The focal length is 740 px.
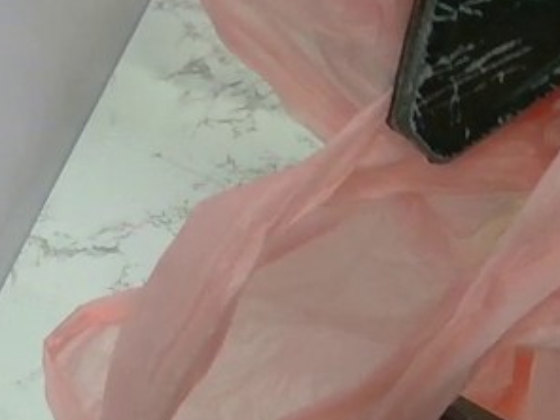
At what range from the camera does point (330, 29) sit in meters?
0.125

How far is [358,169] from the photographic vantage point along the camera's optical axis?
13.5 centimetres

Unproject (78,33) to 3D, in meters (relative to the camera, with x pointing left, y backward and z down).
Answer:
(0.162, -0.597, -0.141)

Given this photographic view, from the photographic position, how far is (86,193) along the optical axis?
575 mm

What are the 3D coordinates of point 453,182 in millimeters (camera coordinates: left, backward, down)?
(-30, -136, -4)

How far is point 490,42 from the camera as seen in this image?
0.381ft

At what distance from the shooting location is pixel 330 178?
0.426 feet

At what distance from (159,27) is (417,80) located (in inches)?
19.93

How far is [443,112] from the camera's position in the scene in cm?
12.3

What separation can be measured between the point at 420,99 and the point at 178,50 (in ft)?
1.570

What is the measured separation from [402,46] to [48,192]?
20.69 inches

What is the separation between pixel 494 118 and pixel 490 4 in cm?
1.8

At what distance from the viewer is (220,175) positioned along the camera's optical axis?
1.683 ft

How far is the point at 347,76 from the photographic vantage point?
13.0cm

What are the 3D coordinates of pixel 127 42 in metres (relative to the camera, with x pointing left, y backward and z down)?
(0.126, -0.619, -0.137)

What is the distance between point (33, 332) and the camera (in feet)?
1.806
